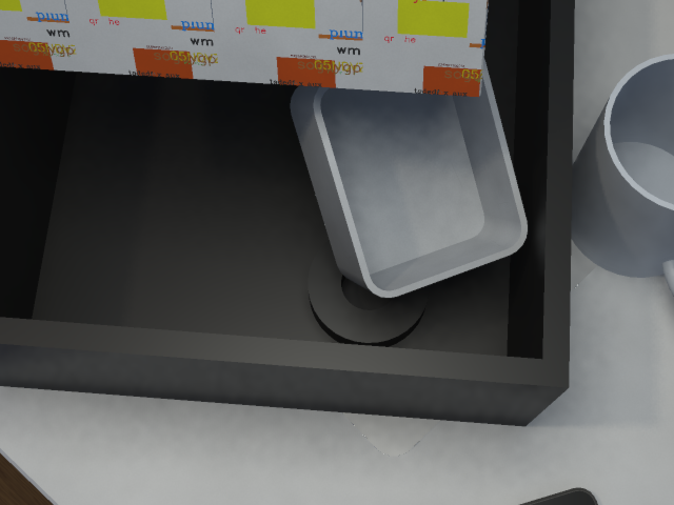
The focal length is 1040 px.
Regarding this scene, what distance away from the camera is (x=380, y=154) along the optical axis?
0.557m

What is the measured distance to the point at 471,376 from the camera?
476 mm

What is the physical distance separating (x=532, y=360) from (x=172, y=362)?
0.552ft

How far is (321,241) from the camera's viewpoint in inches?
24.40

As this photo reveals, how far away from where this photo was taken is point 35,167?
0.591 meters

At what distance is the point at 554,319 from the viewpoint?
48.4 centimetres

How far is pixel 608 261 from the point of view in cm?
60.4

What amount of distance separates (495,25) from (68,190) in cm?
28.6

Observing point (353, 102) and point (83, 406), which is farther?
point (83, 406)

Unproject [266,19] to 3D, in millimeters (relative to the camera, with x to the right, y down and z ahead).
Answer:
(-29, -98, 438)

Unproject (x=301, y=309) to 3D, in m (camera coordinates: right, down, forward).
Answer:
(-0.021, 0.033, 0.607)

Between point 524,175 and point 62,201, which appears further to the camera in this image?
point 62,201

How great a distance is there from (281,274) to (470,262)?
0.436 feet

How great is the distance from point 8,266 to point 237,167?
0.486 feet

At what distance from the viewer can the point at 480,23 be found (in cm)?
42.5

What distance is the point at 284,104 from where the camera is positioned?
25.50 inches

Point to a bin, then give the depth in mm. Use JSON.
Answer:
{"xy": [410, 182], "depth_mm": 564}
